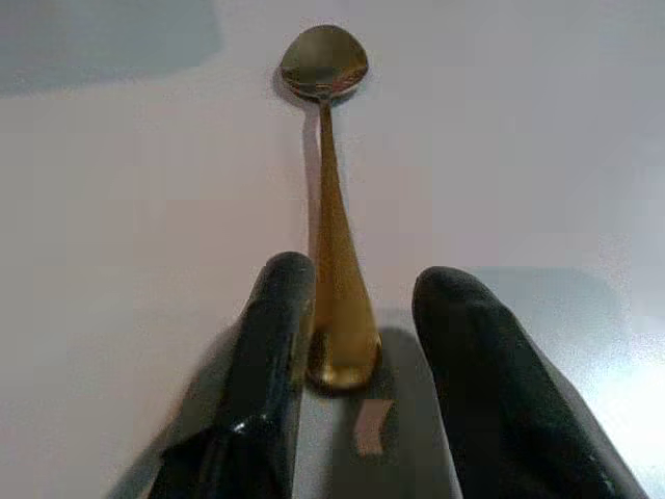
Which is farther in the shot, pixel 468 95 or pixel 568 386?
pixel 468 95

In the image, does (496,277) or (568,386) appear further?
(496,277)

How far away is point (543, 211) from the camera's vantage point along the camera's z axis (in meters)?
0.13

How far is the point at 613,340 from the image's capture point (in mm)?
112

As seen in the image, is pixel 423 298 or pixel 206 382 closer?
pixel 206 382

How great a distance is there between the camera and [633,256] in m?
0.12

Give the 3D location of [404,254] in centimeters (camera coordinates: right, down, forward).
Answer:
(2.0, 0.2, 12.4)

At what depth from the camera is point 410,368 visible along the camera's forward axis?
10.5cm

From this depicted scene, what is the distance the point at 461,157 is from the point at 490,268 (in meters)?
0.04

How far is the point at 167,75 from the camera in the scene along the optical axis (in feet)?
0.56

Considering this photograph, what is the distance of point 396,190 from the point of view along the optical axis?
0.14m

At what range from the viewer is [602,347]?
0.11 metres

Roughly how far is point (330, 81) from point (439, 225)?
0.237 ft

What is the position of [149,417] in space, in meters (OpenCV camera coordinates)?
(-0.044, 0.040, 0.099)

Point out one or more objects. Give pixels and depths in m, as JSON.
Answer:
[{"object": "gold spoon", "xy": [329, 207], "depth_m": 0.128}]

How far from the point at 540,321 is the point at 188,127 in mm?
135

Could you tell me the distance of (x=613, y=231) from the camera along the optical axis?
129 mm

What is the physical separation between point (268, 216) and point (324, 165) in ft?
0.08
